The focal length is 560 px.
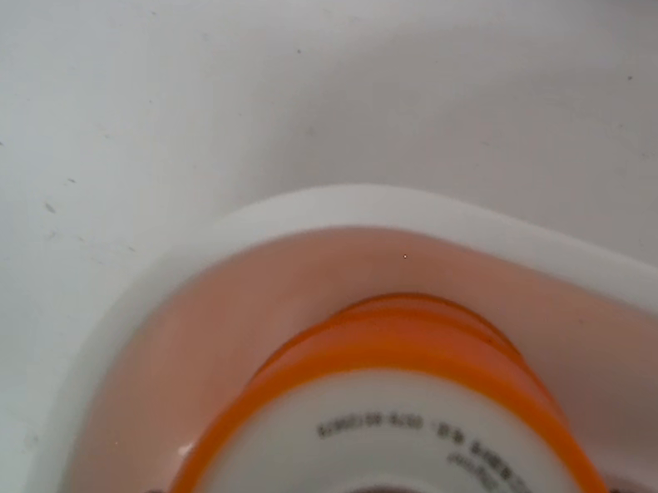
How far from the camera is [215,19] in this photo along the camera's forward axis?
0.504ft

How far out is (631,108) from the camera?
131 millimetres

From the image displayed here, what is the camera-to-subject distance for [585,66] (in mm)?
133

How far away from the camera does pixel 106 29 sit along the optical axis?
6.32 inches

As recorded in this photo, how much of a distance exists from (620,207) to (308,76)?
0.281 feet

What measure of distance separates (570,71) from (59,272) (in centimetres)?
14.6

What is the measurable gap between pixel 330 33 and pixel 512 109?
2.02 inches

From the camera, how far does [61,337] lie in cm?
16.3

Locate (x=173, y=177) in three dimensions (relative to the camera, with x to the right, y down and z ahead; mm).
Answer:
(-42, -18, 156)

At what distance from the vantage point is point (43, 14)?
0.539 ft

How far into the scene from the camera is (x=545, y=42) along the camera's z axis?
0.14m

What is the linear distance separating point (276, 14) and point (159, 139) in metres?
0.04

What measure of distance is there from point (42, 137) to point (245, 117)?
60 millimetres

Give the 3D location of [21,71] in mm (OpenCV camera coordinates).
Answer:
(-87, -47, 166)

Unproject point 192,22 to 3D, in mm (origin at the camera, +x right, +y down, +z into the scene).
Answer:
(-37, -58, 155)

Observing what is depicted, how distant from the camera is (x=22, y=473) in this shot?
166 mm

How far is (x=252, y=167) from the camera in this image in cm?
15.1
